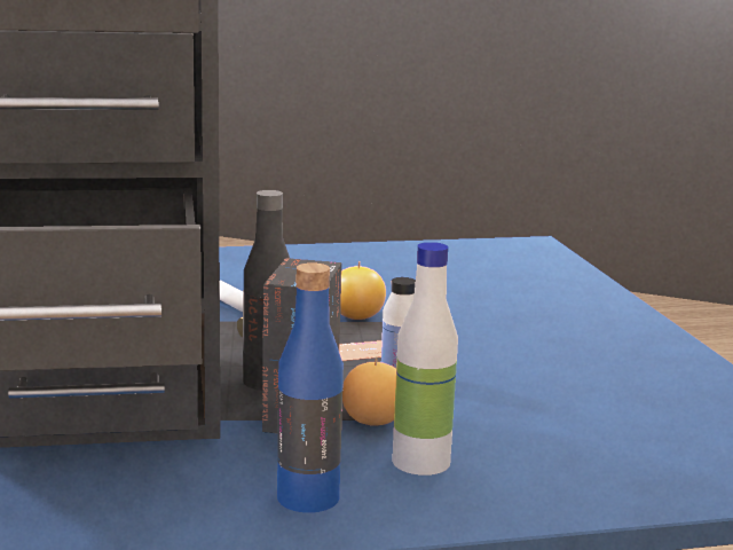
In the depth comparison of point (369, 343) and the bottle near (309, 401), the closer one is the bottle near (309, 401).
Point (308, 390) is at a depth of 3.3 feet.
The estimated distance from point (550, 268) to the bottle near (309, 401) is 2.9 feet.
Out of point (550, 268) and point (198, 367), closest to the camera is point (198, 367).
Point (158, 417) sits 3.8 feet from the camera.
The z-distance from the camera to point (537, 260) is 6.1 feet.
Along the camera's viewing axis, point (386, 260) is 6.0 feet out.
